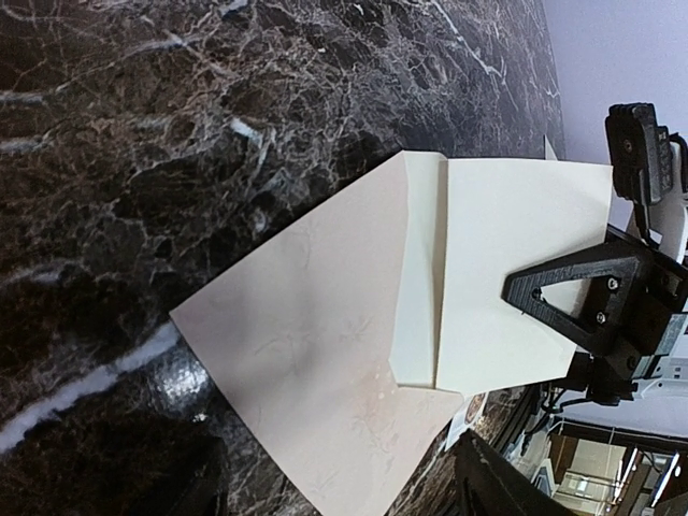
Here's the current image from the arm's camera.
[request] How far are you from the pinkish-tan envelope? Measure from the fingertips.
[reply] Roughly 0.040 m
